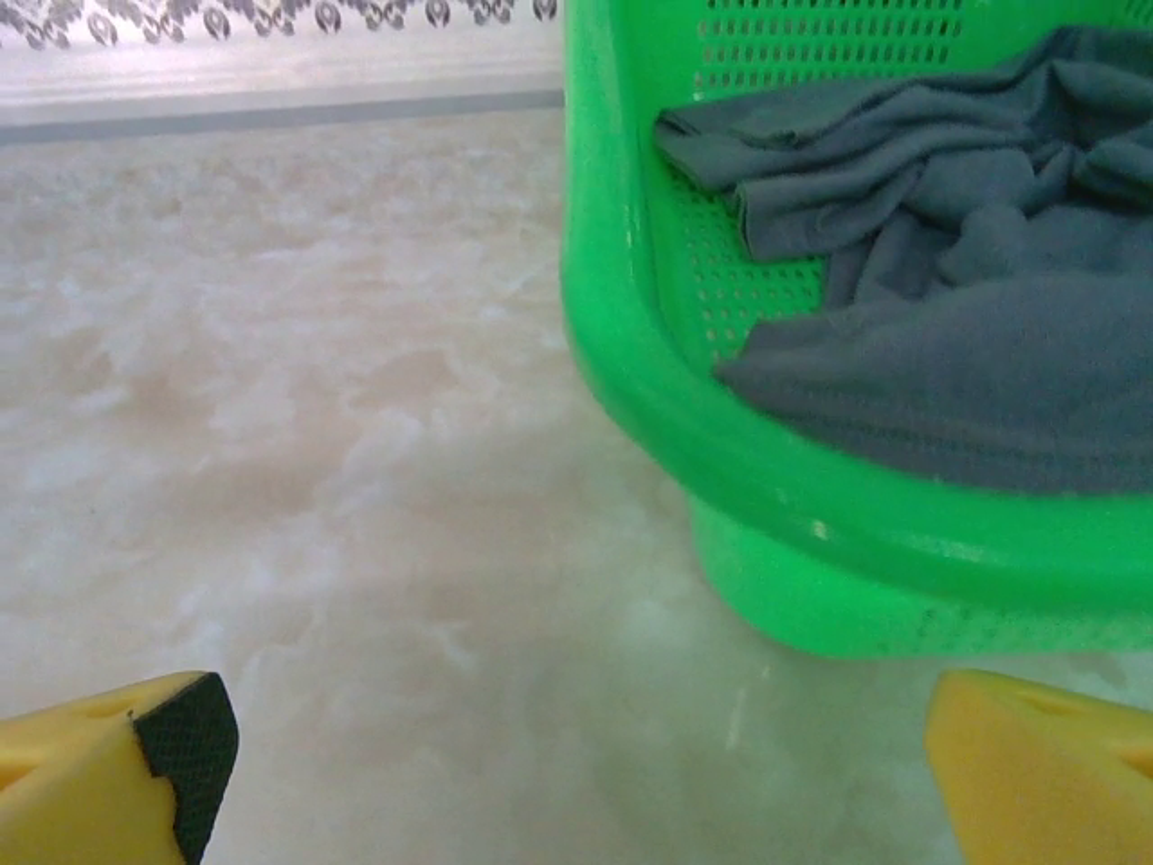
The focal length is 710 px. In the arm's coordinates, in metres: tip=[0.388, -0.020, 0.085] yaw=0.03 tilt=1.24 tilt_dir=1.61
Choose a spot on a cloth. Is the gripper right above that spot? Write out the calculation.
Cloth: pixel (975, 352)
Where the gripper would land: (589, 864)
Gap right in the image ~ 0.086 m
Gap up in the image ~ 0.080 m
Image right, in the arm's axes = (cos(yaw), sin(yaw)) = (cos(0.03), sin(0.03)) = (1.000, 0.030)
Image up, in the arm's axes = (-sin(yaw), cos(yaw)) = (-0.030, 1.000)
Move = gap right * image right + gap up * image up = 0.086 * (1.000, 0.030) + 0.080 * (-0.030, 1.000) = (0.084, 0.083) m
Goal = tip + move = (0.388, -0.020) + (0.084, 0.083) = (0.472, 0.063) m
Distance to move = sqrt(0.084**2 + 0.083**2) = 0.118 m
Lined up (within 0.02 m)? 0.118 >= 0.02, so no
